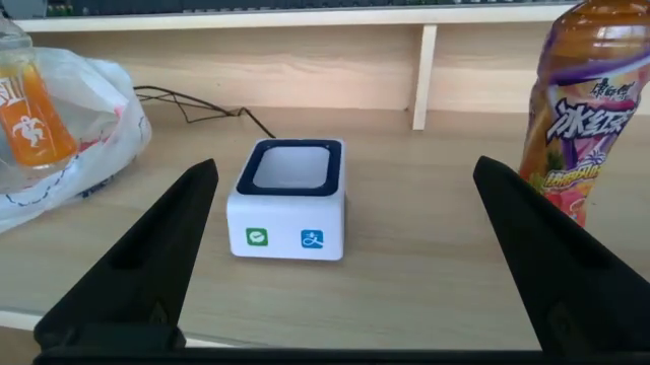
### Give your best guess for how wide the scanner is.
9.5 cm

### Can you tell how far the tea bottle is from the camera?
22.7 cm

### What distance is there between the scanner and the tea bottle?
21.6 cm

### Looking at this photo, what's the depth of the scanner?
26.6 cm

